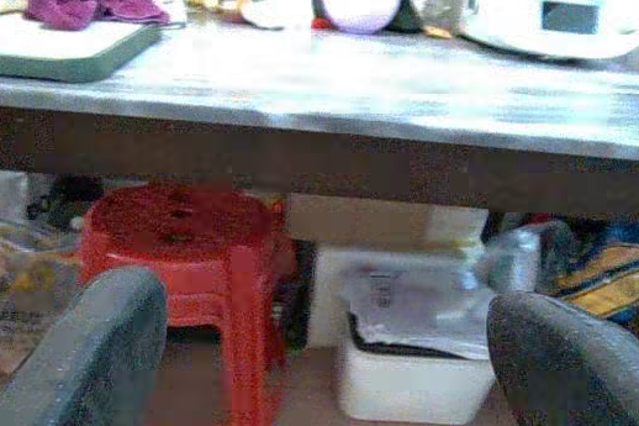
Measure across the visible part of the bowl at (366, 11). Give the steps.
Actual span ≈ 12.8 cm
Edges: (324, 7), (395, 14)
Apparent span = sqrt((395 - 324)^2 + (14 - 7)^2) = 71 px
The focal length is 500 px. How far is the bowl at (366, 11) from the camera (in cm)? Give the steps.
Distance from the camera = focal length * actual span / apparent span = 500 * 12.8 / 71 = 90.1 cm
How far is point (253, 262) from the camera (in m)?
0.754
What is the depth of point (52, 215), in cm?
113.3
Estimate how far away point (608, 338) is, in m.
0.074
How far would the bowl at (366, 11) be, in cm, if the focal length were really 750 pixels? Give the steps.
Distance from the camera = focal length * actual span / apparent span = 750 * 12.8 / 71 = 135.2 cm
